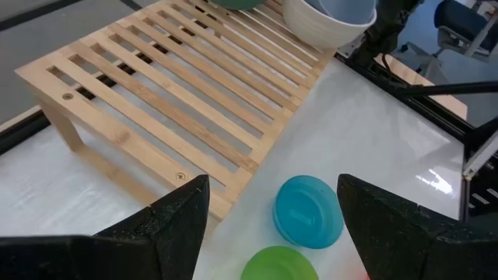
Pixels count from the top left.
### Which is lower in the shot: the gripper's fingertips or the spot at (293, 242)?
The spot at (293, 242).

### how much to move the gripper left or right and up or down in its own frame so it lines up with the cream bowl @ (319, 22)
Right 3.4 in, up 3.7 in.

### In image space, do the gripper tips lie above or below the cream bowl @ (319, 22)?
Below.

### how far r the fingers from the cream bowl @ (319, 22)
About 12.7 in.

